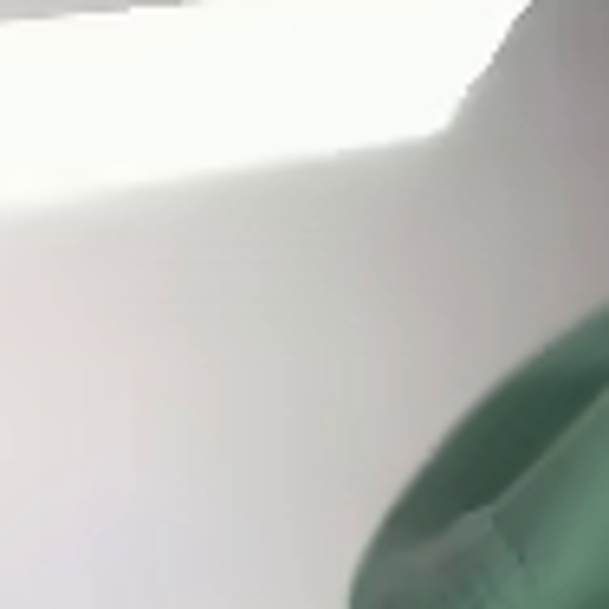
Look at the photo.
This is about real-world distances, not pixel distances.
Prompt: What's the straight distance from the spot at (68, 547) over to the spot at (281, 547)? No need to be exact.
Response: Estimated: 5 cm.

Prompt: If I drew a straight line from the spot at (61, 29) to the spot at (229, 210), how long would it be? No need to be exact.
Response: Estimated: 6 cm.

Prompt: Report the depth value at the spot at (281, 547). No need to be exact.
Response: It's about 39 cm away.

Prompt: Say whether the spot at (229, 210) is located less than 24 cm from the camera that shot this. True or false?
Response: False

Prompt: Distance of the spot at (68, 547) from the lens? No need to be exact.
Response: It's about 38 cm away.

